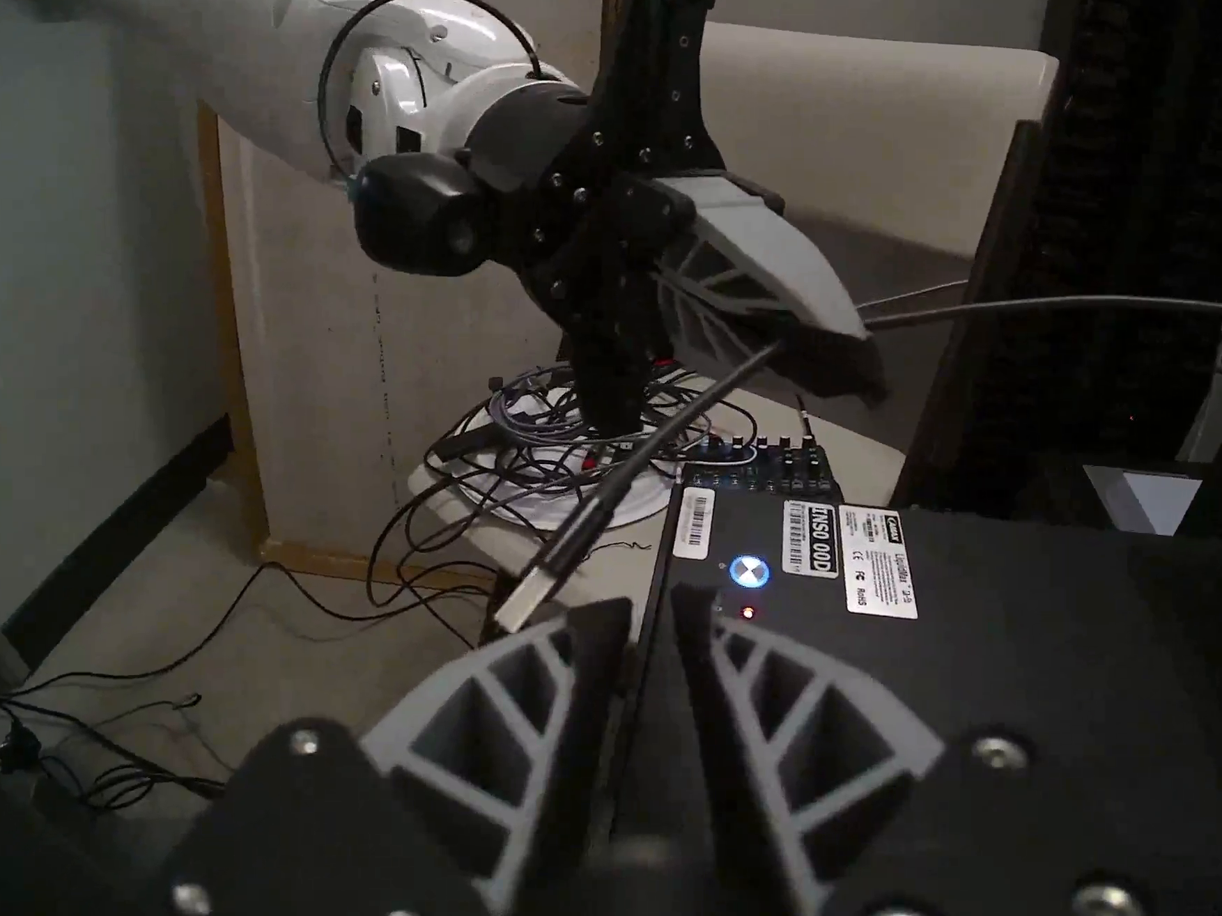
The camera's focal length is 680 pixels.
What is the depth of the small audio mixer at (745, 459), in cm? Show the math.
Real span ≈ 14.5 cm
Opposite edges: (691, 453), (831, 469)
Span in pixels = √((831 - 691)² + (469 - 453)²) = 141 px
Distance from the camera = focal length · real span / span in pixels = 680 · 14.5 / 141 = 69.9 cm
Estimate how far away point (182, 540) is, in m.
1.223
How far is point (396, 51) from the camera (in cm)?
27.1
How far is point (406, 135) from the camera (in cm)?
26.8
